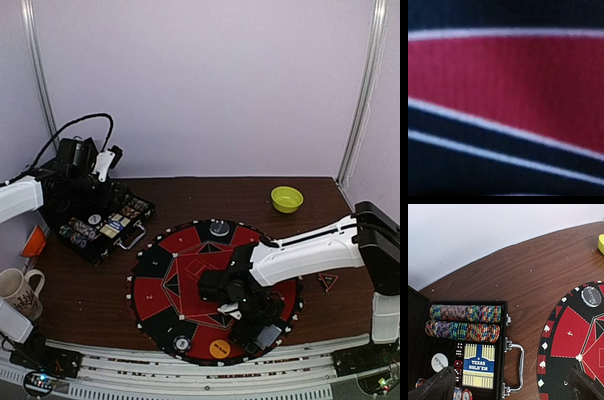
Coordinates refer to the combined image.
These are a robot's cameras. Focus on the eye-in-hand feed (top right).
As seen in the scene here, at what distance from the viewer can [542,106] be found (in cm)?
4.5

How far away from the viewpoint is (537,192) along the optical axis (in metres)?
0.055

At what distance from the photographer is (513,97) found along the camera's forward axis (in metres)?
0.043

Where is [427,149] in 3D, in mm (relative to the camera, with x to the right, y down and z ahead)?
(-11, 7, 45)

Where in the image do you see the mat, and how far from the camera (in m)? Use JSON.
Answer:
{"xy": [529, 94], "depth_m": 0.043}

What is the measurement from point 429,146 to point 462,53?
15 millimetres

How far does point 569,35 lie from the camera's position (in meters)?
0.039

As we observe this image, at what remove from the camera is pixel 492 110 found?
4.3cm

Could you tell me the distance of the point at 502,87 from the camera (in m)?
0.042

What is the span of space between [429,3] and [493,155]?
2.5 centimetres

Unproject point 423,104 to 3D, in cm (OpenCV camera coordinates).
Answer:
(-1.0, 0.1, 4.1)

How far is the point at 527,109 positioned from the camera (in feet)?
0.146

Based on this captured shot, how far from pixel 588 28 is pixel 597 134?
1.8cm

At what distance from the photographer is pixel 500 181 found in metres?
0.052
